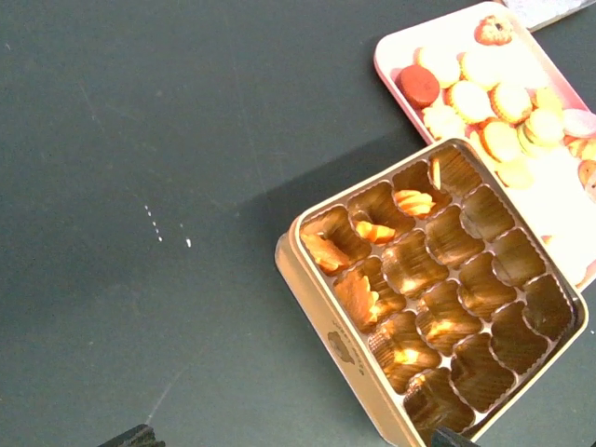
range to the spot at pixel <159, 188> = 306 mm
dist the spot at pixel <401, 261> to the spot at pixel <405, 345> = 67 mm
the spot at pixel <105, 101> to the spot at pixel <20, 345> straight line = 186 mm
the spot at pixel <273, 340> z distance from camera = 294 mm
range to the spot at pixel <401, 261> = 329 mm
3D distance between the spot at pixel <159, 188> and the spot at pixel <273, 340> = 142 mm
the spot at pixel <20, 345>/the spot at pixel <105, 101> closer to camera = The spot at pixel <20, 345>
